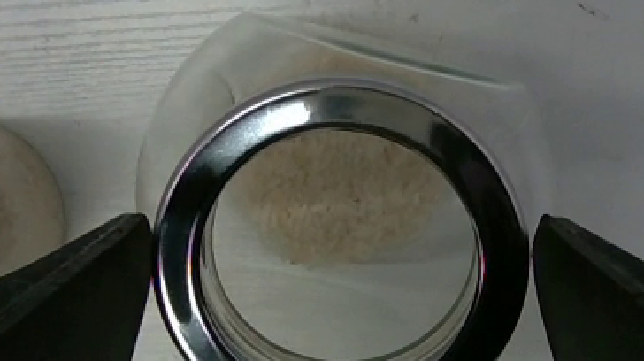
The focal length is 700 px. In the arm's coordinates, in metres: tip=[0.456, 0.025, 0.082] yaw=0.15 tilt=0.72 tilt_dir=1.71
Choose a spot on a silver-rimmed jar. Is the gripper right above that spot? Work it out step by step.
Silver-rimmed jar: at (342, 241)
Spot straight below the gripper: (341, 167)
Error right in the image: about 0.000 m
Error up in the image: about -0.025 m
Image right, in the arm's axes = (cos(yaw), sin(yaw)) = (cos(0.15), sin(0.15)) = (0.989, 0.149)
Image up, in the arm's axes = (-sin(yaw), cos(yaw)) = (-0.149, 0.989)
Move = error right * image right + error up * image up = 0.000 * (0.989, 0.149) + (-0.025) * (-0.149, 0.989) = (0.004, -0.025) m
New position = tip + move = (0.456, 0.025) + (0.004, -0.025) = (0.460, 0.000) m
Distance to move = sqrt(0.004^2 + (-0.025)^2) = 0.025 m
Lined up (within 0.02 m)? 0.025 >= 0.02, so no
